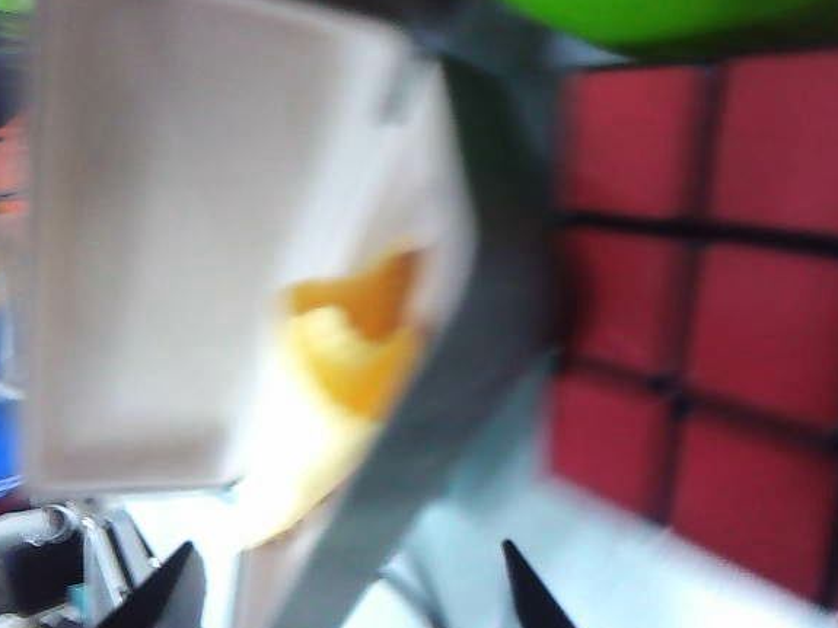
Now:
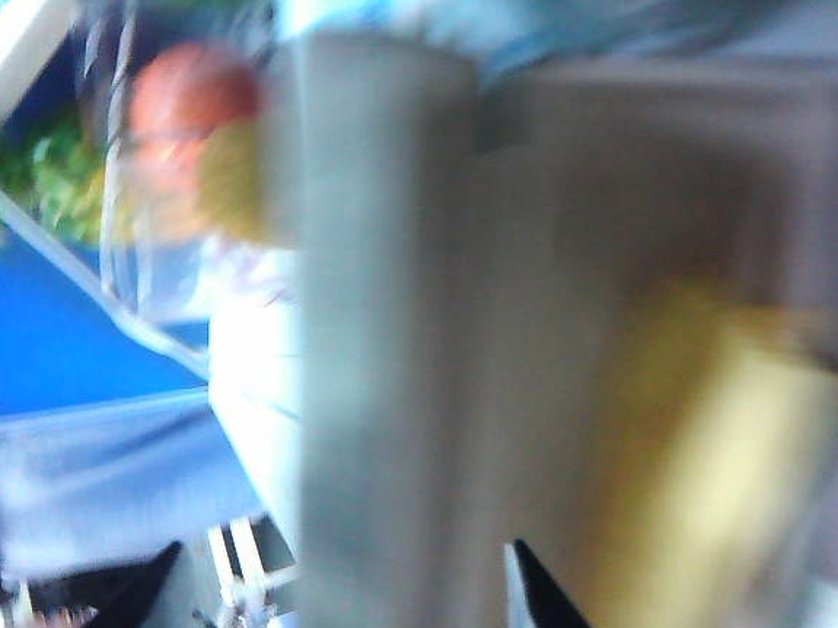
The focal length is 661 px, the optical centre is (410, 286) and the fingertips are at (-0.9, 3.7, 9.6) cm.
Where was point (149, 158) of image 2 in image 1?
[5, 215]
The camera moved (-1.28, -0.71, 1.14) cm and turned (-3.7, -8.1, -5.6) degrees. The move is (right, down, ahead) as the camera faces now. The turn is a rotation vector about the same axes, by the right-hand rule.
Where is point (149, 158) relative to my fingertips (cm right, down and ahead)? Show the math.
Match in image 1: (5, 215)
Lens distortion: small, but there's too little parallax to triangulate reliably
Depth ~ 31.2 cm
Right of the camera = (x - centre x) * depth / focal length = (149 - 410) * 31.2 / 661 = -12.3 cm
Down from the camera = (y - centre y) * depth / focal length = (158 - 286) * 31.2 / 661 = -6.0 cm
Offset = (right, down, depth) - fingertips = (-12.3, -6.0, 31.2) - (-0.9, 3.7, 9.6) = (-11.4, -9.7, 21.6) cm
Between the fingers? no
